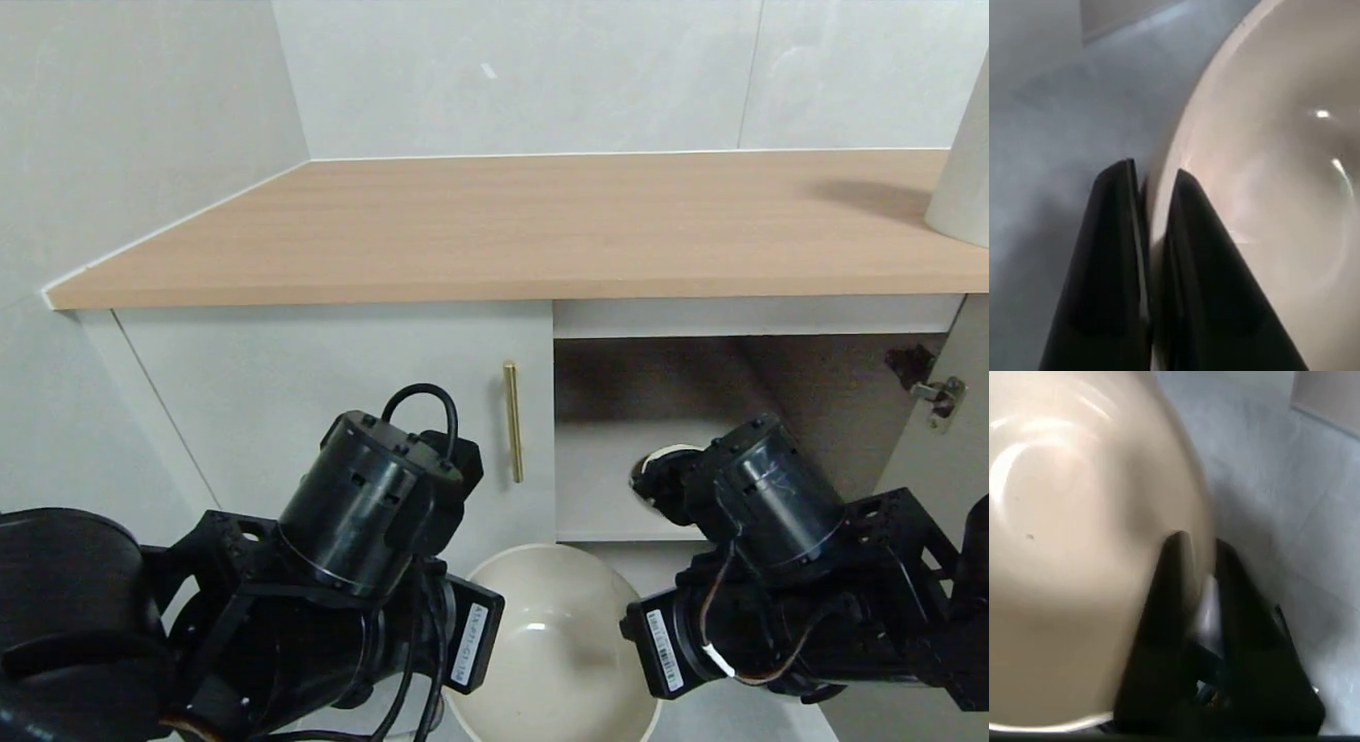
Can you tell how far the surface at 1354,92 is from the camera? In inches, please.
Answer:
6.6 inches
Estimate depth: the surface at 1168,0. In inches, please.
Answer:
24.1 inches
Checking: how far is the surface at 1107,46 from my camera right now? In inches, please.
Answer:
27.9 inches
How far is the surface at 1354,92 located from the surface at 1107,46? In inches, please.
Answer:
23.0 inches
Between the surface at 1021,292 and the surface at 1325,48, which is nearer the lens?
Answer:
The surface at 1325,48
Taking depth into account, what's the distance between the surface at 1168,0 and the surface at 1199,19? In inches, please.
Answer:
4.9 inches
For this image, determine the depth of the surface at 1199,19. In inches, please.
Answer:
28.7 inches
